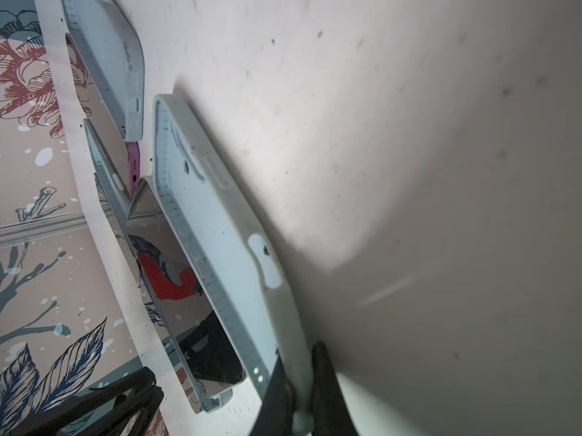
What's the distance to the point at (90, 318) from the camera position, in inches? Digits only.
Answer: 29.9
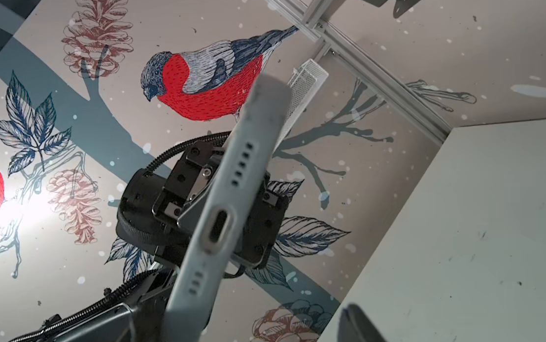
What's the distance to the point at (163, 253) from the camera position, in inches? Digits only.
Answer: 13.7
